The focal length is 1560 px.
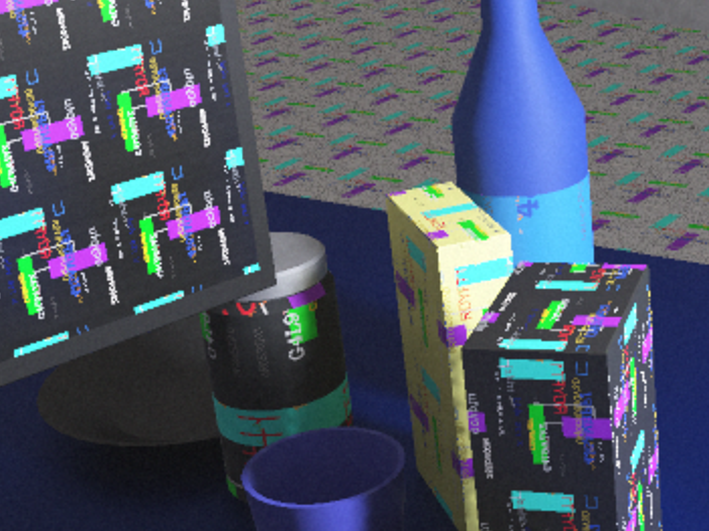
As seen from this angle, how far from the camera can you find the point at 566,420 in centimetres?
62.8

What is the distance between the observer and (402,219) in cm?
80.9

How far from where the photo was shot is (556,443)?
0.634 m

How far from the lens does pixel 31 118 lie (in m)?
0.699

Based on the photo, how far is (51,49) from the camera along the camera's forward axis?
0.697m
